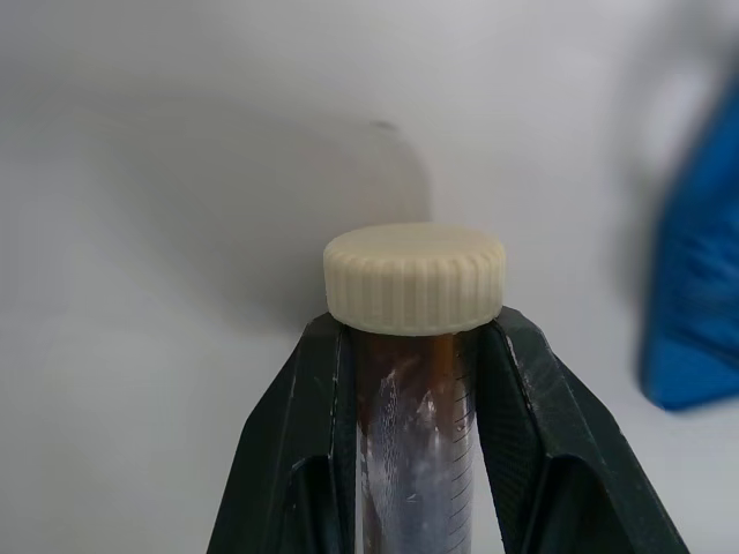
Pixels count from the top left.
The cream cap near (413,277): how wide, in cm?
Probably around 3.2cm.

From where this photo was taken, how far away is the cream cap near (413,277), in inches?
Depth: 2.8in.

